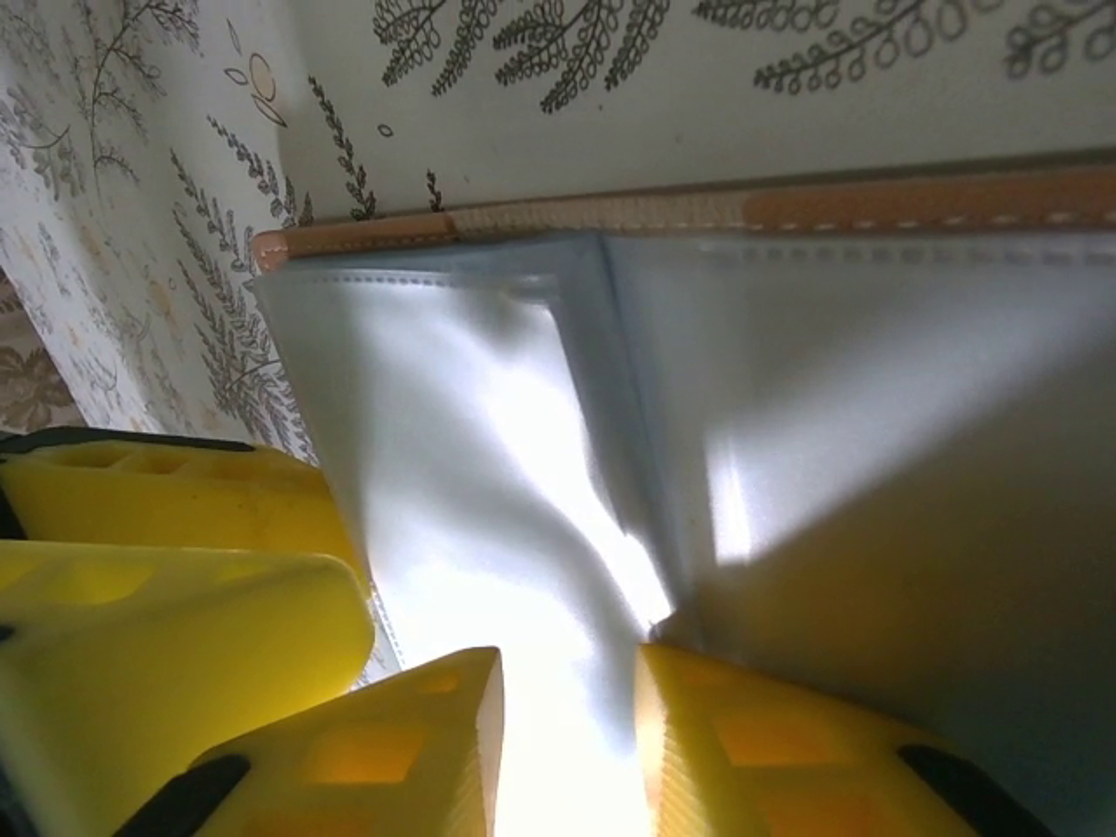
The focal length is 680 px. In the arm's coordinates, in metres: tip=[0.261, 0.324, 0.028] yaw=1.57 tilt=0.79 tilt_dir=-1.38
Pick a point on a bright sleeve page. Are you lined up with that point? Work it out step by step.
Bright sleeve page: pixel (473, 455)
Going straight down, the gripper lands at: (597, 654)
Gap right in the picture ~ -0.020 m
Gap up in the picture ~ 0.026 m
Picture right, in the arm's axes = (cos(yaw), sin(yaw)) = (cos(1.57), sin(1.57)) = (0.001, 1.000)
Picture up, in the arm's axes = (-sin(yaw), cos(yaw)) = (-1.000, 0.001)
Move = gap right * picture right + gap up * picture up = -0.020 * (0.001, 1.000) + 0.026 * (-1.000, 0.001) = (-0.026, -0.020) m
Target = tip + move = (0.261, 0.324) + (-0.026, -0.020) = (0.235, 0.304) m
Length of the move = sqrt((-0.026)**2 + (-0.020)**2) = 0.033 m
Lined up (within 0.02 m)? 0.033 >= 0.02, so no
